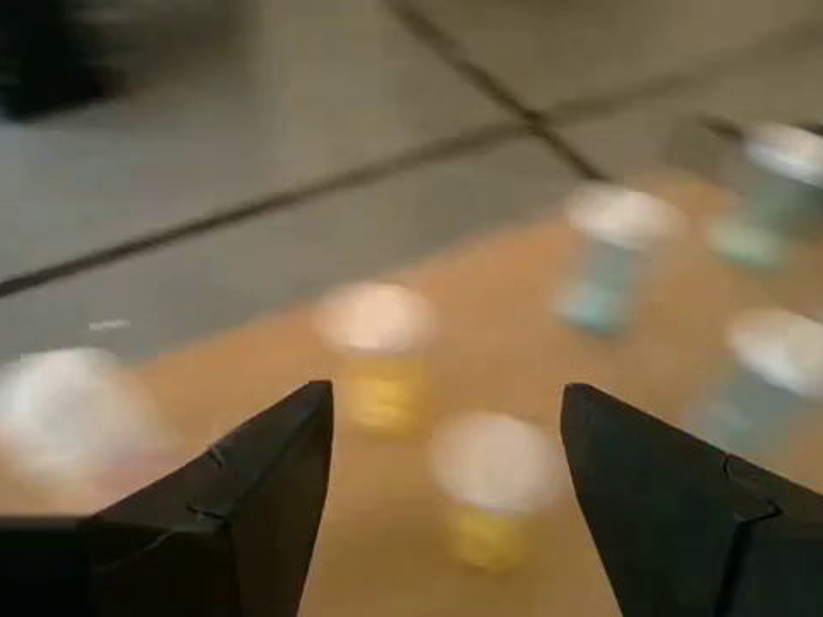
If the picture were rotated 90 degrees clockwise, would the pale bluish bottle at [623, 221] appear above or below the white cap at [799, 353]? Above
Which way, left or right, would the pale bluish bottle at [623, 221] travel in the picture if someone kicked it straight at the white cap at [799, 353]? Right
